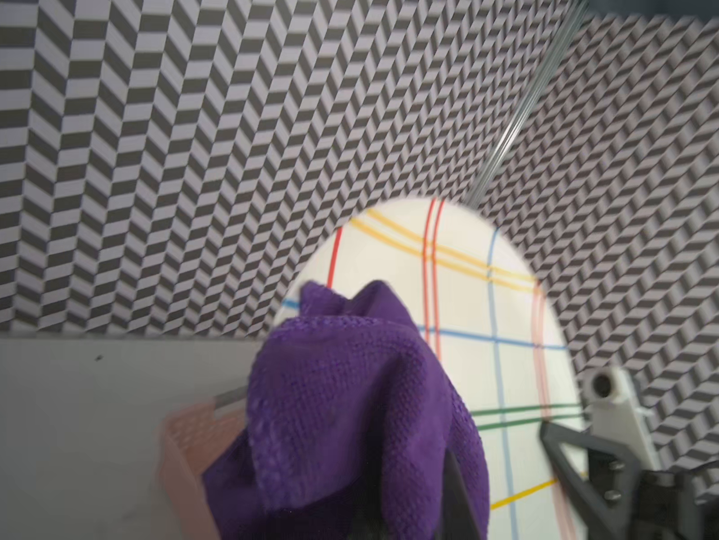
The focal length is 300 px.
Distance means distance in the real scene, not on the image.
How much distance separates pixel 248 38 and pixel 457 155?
0.519 metres

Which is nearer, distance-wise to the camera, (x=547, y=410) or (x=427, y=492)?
(x=427, y=492)

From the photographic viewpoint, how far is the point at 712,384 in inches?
19.88

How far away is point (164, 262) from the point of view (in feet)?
1.784

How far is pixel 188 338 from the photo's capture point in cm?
63.0

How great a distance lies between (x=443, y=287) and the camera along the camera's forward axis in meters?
0.175

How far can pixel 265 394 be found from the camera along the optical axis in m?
0.069

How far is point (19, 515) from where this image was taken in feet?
1.065

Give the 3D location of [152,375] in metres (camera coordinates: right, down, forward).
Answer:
(-0.344, 0.166, 0.522)

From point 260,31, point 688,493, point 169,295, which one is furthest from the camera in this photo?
point 169,295

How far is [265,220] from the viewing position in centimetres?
59.6

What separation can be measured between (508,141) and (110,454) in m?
0.983

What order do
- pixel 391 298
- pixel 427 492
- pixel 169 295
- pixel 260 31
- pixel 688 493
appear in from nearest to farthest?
pixel 427 492 < pixel 391 298 < pixel 688 493 < pixel 260 31 < pixel 169 295

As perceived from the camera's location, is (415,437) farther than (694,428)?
No

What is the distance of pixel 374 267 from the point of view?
0.509ft

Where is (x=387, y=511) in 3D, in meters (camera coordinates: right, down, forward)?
(0.006, 0.046, 0.061)

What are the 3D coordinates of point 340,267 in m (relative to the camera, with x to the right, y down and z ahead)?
(-0.008, -0.001, 0.148)

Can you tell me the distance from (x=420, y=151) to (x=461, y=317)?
593 millimetres

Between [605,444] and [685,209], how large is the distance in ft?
1.970

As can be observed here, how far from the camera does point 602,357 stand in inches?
24.51

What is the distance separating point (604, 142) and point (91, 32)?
0.887 m

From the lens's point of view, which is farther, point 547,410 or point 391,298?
point 547,410
